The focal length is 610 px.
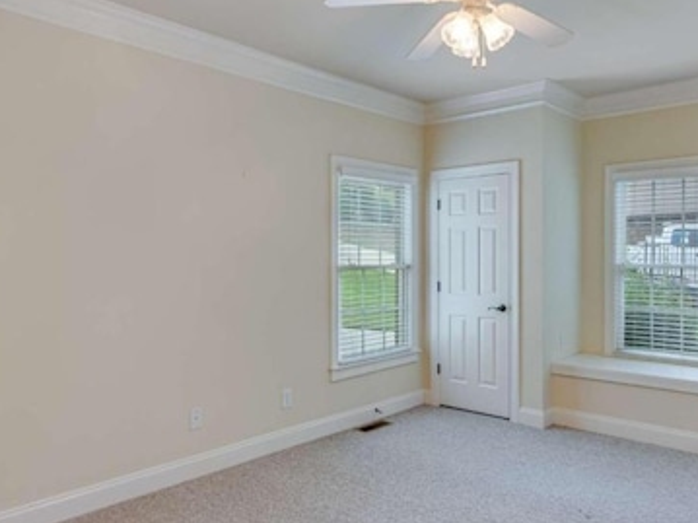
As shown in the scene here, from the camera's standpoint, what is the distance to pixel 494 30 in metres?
2.44

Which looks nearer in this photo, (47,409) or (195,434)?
(47,409)

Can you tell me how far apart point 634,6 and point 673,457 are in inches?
108

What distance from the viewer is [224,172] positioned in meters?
3.86

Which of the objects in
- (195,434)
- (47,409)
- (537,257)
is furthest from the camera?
(537,257)

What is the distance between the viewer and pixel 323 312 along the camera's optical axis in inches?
175

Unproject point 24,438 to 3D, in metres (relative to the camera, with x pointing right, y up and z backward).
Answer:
(-1.52, -0.83, -3.08)

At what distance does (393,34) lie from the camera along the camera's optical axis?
350cm

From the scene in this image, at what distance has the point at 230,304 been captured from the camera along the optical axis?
3.90 metres

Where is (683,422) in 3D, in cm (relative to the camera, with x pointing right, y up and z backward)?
(224, -108, -392)

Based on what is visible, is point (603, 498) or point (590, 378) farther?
point (590, 378)

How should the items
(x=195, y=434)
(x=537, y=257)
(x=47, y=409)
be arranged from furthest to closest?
(x=537, y=257) → (x=195, y=434) → (x=47, y=409)

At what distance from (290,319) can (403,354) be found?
1.26 metres

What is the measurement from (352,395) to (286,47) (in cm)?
251

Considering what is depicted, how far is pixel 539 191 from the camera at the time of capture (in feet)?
14.8

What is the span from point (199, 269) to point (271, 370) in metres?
0.86

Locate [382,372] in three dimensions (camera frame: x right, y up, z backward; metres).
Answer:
(0.28, -0.88, -4.91)

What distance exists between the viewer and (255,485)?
356cm

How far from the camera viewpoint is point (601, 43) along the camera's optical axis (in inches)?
140

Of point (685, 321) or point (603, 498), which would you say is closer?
point (603, 498)

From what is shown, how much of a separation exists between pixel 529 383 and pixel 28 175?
3524mm

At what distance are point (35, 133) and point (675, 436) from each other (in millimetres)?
4184

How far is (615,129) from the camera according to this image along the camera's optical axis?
15.5 ft
